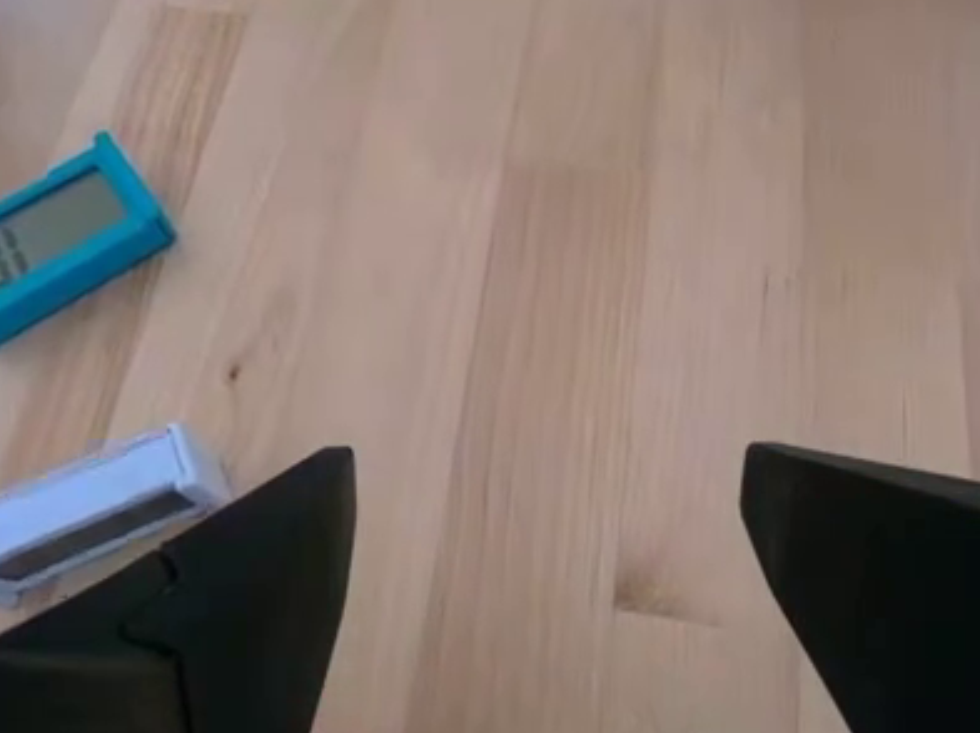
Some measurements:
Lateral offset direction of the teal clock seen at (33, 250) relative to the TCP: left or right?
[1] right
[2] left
[2] left
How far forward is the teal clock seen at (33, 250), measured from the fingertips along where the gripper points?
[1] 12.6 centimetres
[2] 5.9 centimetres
[1] 12.6 centimetres
